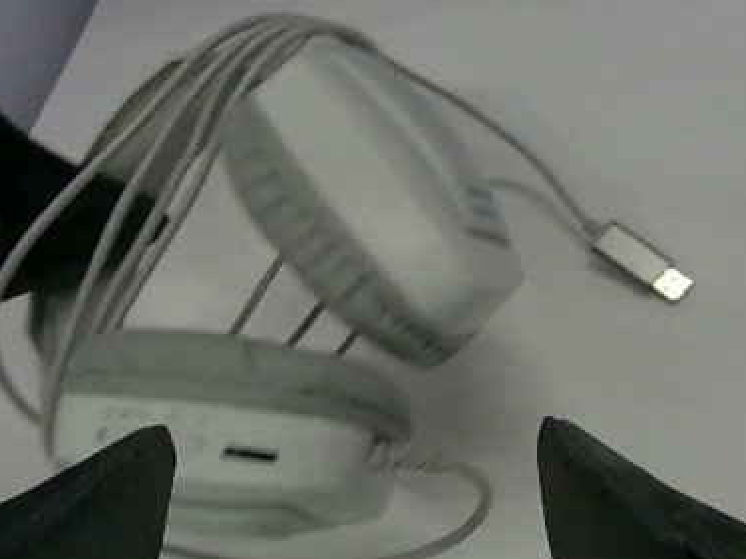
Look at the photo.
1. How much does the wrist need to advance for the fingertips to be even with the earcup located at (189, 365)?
5.2 centimeters
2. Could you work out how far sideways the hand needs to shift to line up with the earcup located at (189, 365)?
Left: 4.7 centimeters
